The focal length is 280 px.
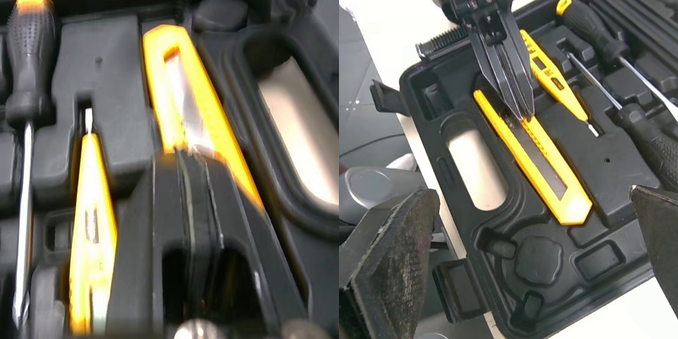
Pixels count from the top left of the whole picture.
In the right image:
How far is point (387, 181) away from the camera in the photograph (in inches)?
16.45

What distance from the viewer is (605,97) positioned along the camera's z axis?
18.9 centimetres

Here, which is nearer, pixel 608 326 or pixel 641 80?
pixel 608 326

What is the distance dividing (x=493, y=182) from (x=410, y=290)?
0.122 metres

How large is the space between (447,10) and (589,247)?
0.176 m

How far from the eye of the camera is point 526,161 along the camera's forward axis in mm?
184

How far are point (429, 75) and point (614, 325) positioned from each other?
0.226 metres

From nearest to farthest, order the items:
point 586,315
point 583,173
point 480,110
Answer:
point 586,315, point 583,173, point 480,110

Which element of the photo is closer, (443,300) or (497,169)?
(443,300)

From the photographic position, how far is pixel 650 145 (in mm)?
166

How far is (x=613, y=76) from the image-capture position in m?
0.195

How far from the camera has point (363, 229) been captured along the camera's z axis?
0.066 meters

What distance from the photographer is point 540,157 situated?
18.8 centimetres

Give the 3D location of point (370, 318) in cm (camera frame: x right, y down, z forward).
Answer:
(-2.7, 2.9, 5.5)

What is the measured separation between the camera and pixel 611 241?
0.151 metres

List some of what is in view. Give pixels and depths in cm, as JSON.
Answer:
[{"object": "yellow tester pen", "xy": [556, 72], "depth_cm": 21.1}]

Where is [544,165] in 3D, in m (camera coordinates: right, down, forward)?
(0.024, -0.002, 0.185)

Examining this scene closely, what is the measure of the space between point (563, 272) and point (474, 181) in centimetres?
8.5
